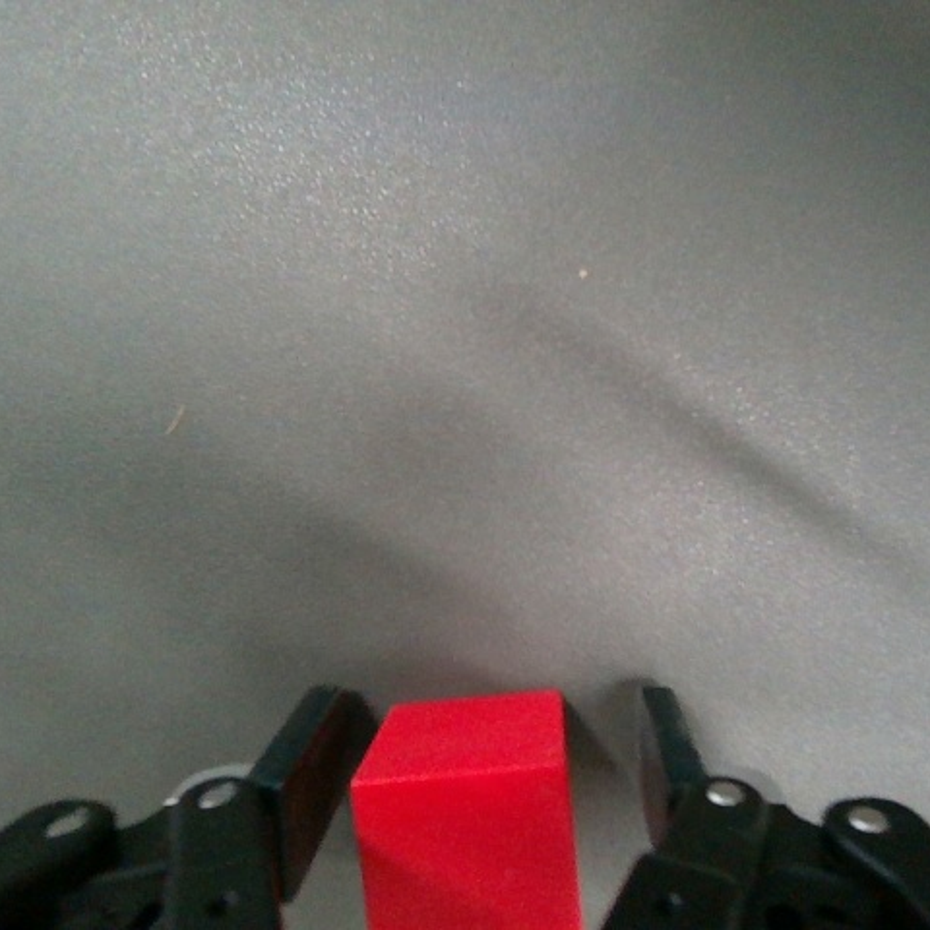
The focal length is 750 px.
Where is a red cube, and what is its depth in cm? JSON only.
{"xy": [465, 810], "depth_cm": 11.8}
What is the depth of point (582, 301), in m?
0.15
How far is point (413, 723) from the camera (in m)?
0.14
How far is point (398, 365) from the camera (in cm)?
15.5
